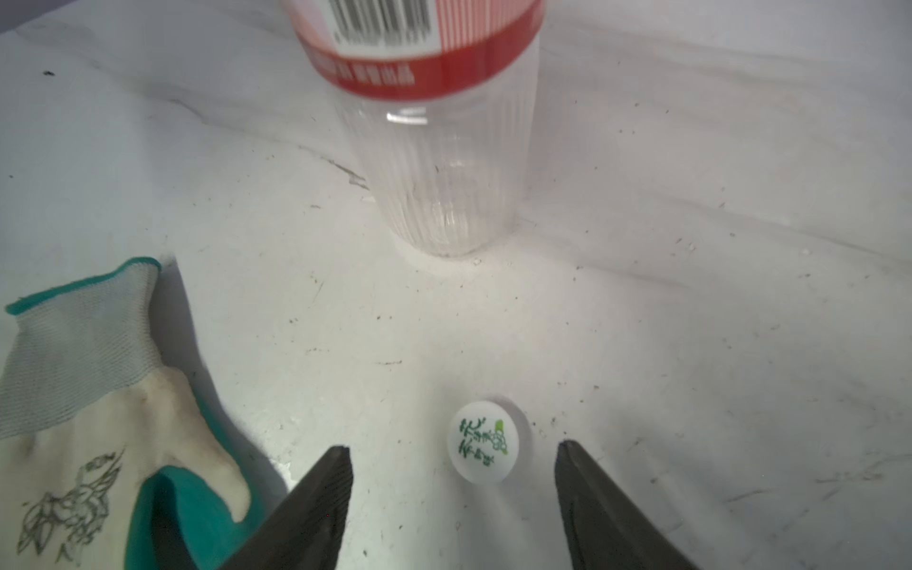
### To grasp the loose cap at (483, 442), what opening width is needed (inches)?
1.2 inches

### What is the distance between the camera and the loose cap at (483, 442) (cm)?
13.1 centimeters

